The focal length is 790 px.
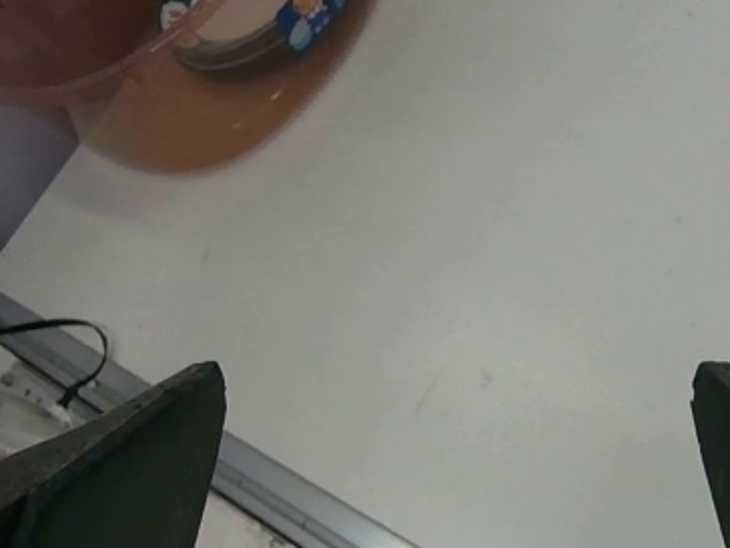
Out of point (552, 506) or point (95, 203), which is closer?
point (552, 506)

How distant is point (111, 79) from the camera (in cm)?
61.8

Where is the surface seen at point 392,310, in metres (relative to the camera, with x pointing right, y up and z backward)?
(0.021, -0.026, -0.587)

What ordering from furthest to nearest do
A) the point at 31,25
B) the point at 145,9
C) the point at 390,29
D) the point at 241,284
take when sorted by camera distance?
the point at 145,9
the point at 31,25
the point at 390,29
the point at 241,284

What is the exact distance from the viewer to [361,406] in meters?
0.562

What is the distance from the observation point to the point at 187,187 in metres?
0.761

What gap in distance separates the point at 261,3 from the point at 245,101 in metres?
0.089

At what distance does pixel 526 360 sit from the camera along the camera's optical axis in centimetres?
51.7

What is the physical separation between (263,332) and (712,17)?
0.425m

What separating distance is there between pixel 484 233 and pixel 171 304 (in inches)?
11.20

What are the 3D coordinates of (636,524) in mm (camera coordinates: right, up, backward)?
(155, -144, -438)

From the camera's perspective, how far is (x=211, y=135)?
2.325 feet

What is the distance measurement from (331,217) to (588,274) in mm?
226

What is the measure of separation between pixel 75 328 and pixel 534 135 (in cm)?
44.2

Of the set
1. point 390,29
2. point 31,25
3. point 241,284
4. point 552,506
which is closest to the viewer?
point 552,506

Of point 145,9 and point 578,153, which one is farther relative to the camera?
point 145,9

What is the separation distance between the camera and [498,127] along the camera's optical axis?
0.619 m

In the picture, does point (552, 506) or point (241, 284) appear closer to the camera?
point (552, 506)

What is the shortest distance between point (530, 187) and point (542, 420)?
17.9 centimetres

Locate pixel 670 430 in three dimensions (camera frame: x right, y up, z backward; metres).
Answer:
(0.181, -0.093, -0.451)

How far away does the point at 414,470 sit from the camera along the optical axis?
20.50 inches

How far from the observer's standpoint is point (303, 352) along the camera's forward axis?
0.608 metres

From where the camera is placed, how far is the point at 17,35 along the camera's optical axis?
0.801 m
